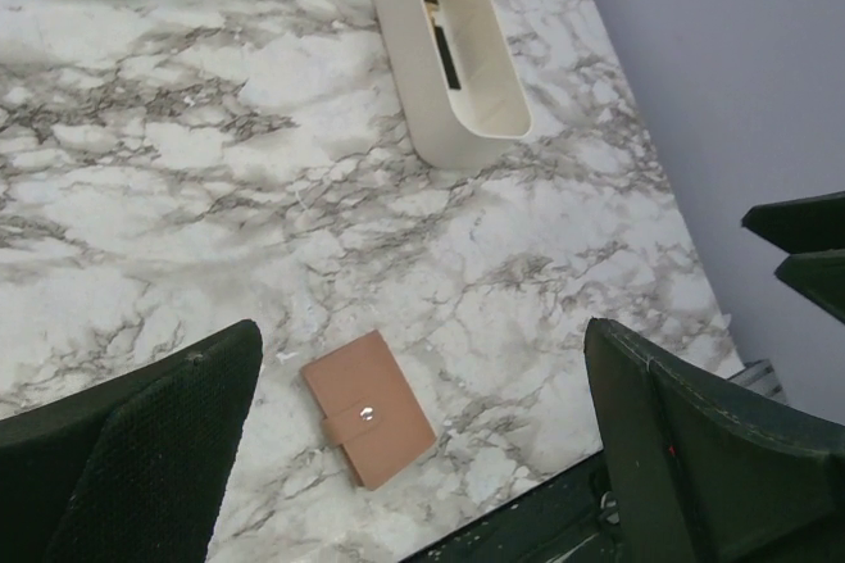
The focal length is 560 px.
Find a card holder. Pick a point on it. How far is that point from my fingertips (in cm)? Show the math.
Where the fingertips would meet: pixel (423, 331), depth ≈ 14.9 cm
Card holder: pixel (375, 425), depth ≈ 43.1 cm
Forward = object depth - fingertip depth = 43.1 - 14.9 = 28.2 cm
Right of the fingertips ≈ -5.1 cm
Down from the fingertips ≈ 10.8 cm
Distance = √(forward² + right² + down²) = √(28.2² + (-5.1)² + 10.8²) = 30.6 cm
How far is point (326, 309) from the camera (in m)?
0.46
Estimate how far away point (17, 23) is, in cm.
39.9
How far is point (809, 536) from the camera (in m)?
0.06
